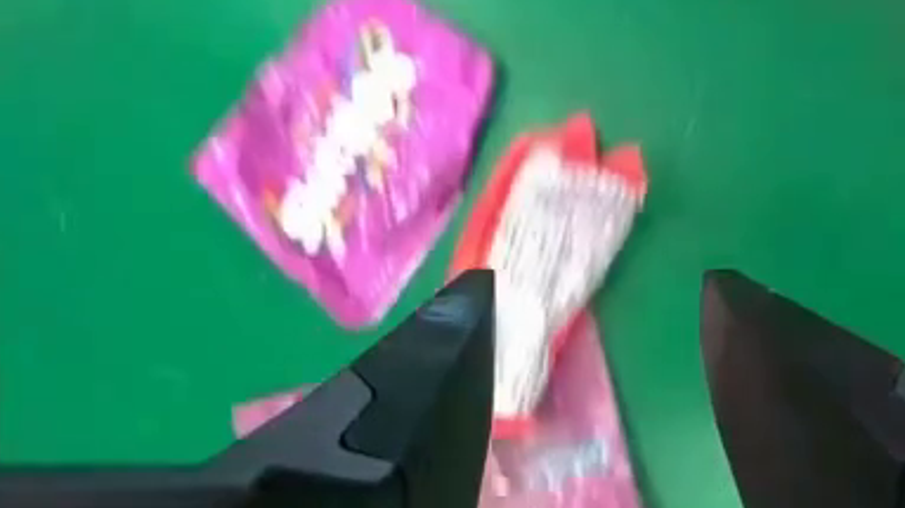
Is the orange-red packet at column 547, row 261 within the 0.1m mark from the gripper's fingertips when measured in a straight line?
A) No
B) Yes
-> B) Yes
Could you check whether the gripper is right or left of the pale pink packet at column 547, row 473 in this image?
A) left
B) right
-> B) right
